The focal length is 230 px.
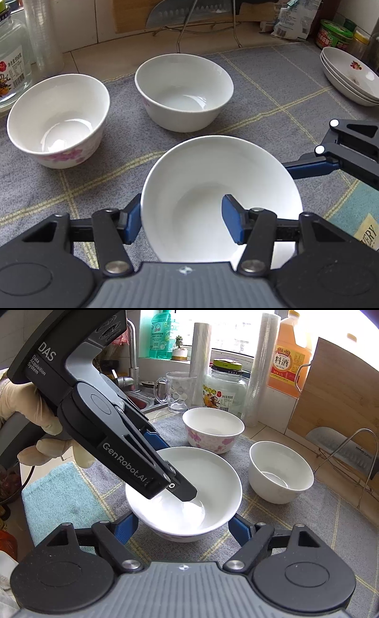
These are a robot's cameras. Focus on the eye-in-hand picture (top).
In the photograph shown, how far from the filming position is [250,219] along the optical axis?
4.32 inches

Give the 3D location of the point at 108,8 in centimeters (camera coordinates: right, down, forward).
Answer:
(-14.2, -25.5, 33.0)

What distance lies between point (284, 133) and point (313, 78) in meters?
0.206

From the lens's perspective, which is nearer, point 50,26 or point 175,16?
point 50,26

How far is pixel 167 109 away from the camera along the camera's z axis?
0.696ft

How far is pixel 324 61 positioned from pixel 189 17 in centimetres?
27.8

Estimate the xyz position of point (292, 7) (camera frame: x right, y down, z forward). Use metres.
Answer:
(0.252, -0.350, 0.437)

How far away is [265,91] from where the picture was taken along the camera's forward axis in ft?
1.111

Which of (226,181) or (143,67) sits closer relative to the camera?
(226,181)

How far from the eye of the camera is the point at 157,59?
261 millimetres

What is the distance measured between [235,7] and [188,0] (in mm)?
99

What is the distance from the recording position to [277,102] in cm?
32.5

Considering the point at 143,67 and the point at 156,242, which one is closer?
the point at 156,242

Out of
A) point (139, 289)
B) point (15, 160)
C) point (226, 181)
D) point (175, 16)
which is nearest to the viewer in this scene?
point (139, 289)

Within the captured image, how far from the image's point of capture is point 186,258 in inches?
5.79

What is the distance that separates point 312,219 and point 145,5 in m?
0.340

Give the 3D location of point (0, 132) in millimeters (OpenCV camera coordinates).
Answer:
(-244, -25, 224)

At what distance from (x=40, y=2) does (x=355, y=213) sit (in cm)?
49.2

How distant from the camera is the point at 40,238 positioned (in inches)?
3.03

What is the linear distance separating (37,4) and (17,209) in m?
0.261

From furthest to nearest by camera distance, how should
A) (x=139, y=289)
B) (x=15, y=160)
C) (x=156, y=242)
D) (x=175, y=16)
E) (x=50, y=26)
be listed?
(x=175, y=16), (x=50, y=26), (x=15, y=160), (x=156, y=242), (x=139, y=289)

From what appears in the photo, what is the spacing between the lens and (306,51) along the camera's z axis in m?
0.476

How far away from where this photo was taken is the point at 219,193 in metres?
0.182
